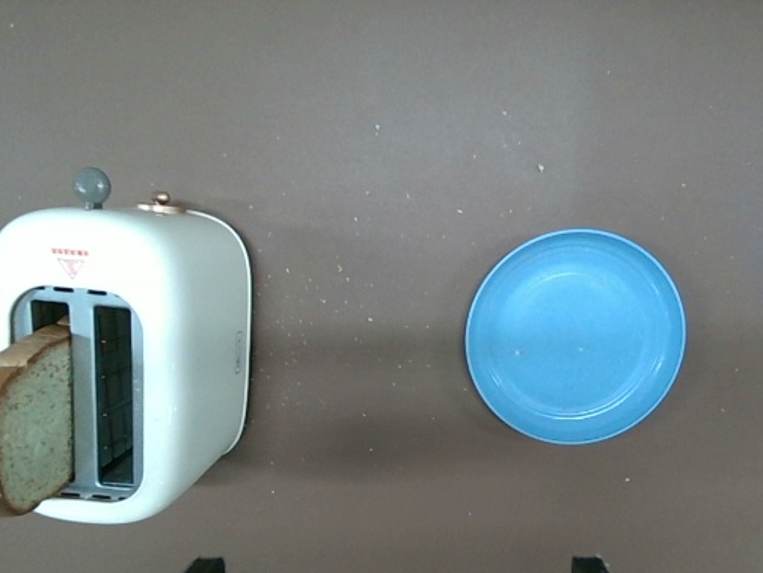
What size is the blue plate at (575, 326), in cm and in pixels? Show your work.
True size ≈ 19.9 cm
Opposite edges: (466, 337), (685, 337)
Apparent size = 685 - 466 = 219 px
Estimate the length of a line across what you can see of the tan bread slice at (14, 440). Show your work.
True size ≈ 10.3 cm
Opposite edges: (12, 345), (16, 514)
Apparent size = √((16 - 12)² + (514 - 345)²) = 169 px
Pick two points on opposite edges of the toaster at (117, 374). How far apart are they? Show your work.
True size ≈ 21.8 cm
Opposite edges: (115, 522), (121, 210)
Apparent size = √((121 - 115)² + (522 - 210)²) = 312 px
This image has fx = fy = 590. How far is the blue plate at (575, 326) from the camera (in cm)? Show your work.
Distance = focal length · true size / apparent size = 590 · 19.9 / 219 = 53.6 cm
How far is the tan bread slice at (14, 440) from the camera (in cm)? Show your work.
Distance = focal length · true size / apparent size = 590 · 10.3 / 169 = 36.0 cm
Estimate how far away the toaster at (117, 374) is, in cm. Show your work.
Distance = focal length · true size / apparent size = 590 · 21.8 / 312 = 41.2 cm
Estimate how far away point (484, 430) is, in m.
0.571
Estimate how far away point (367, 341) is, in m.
0.552
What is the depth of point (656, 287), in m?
0.526
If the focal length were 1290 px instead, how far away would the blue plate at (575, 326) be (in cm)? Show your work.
Distance = focal length · true size / apparent size = 1290 · 19.9 / 219 = 117.2 cm
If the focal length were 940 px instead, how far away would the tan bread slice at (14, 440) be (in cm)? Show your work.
Distance = focal length · true size / apparent size = 940 · 10.3 / 169 = 57.3 cm
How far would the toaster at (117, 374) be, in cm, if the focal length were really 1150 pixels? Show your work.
Distance = focal length · true size / apparent size = 1150 · 21.8 / 312 = 80.4 cm
